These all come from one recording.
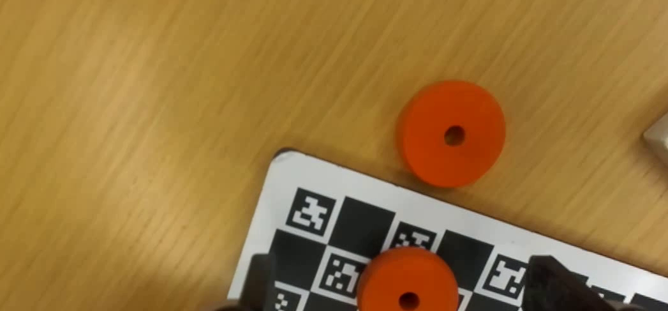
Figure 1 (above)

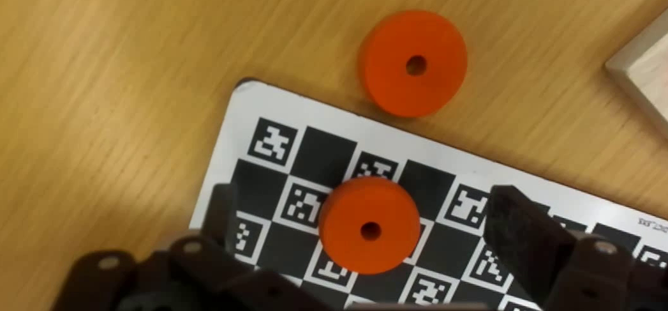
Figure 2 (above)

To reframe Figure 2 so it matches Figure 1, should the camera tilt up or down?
up

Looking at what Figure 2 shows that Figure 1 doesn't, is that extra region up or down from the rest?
down

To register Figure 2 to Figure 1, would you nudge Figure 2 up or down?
down

